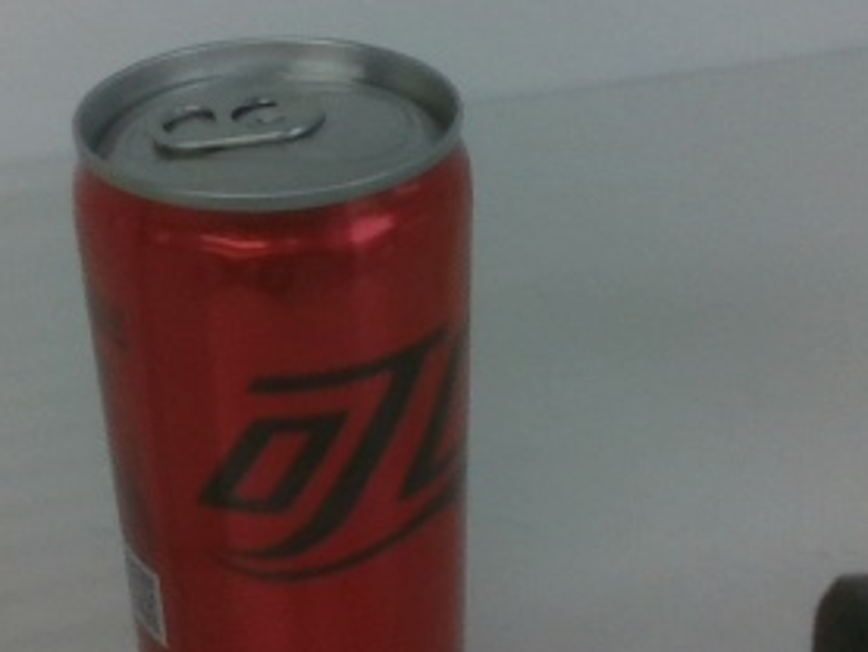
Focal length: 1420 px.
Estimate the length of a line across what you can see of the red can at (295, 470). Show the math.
Actual size ≈ 5.3 cm
Edge pixels: (114, 470), (465, 470)
Apparent size = 465 - 114 = 351 px
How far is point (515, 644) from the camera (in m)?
0.314
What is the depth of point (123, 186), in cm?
17.5
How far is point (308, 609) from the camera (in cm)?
20.7
